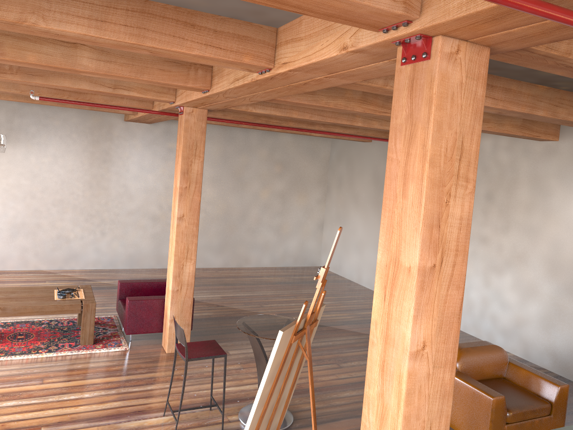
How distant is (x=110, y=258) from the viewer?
10312 mm

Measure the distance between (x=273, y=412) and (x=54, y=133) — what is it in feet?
27.1

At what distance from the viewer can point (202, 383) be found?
5.48 m

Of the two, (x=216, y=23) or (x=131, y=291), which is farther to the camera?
(x=131, y=291)

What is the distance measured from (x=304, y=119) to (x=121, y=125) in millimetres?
4942

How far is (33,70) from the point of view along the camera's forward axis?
5306 mm

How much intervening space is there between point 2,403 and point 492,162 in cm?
714

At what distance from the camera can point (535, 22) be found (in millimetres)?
1814

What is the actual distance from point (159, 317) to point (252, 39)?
173 inches

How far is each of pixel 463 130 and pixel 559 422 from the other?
417cm

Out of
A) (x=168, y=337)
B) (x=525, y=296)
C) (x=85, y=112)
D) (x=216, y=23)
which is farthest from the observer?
(x=85, y=112)

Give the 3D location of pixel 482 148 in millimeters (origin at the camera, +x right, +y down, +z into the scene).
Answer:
(3161, -710, 8011)

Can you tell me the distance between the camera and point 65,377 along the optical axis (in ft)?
17.5

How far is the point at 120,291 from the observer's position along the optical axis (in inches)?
279

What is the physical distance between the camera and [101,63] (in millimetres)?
4230

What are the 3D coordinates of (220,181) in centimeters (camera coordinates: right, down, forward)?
(-149, -25, 1120)

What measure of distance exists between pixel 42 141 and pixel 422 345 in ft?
30.4

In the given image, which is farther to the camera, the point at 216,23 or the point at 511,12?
the point at 216,23

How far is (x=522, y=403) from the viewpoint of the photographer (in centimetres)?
472

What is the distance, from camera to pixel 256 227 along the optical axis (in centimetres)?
1166

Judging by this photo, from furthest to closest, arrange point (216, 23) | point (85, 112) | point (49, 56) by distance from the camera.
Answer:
point (85, 112), point (49, 56), point (216, 23)

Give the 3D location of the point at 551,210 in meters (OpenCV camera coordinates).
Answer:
(3.66, 0.25, 6.85)

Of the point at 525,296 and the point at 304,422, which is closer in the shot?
the point at 304,422
